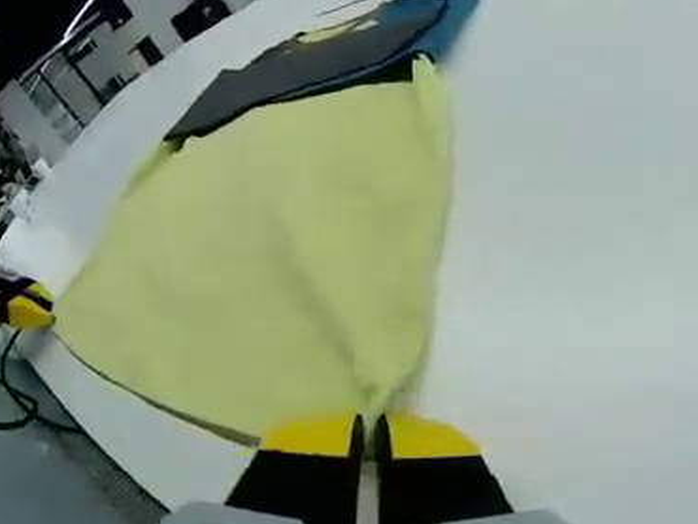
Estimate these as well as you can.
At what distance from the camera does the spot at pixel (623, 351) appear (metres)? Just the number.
0.096

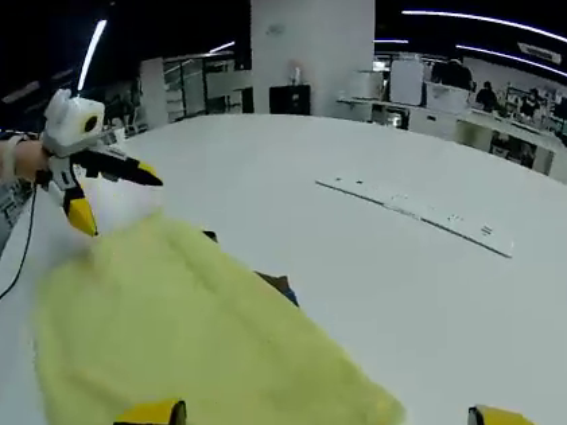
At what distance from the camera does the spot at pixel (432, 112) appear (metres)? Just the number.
1.852

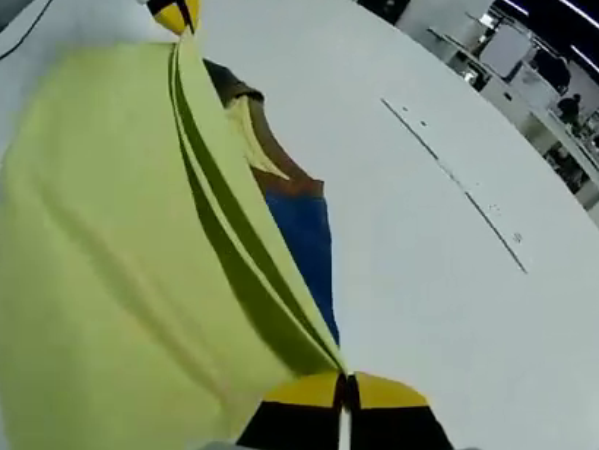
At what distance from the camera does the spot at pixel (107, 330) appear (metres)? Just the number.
0.112

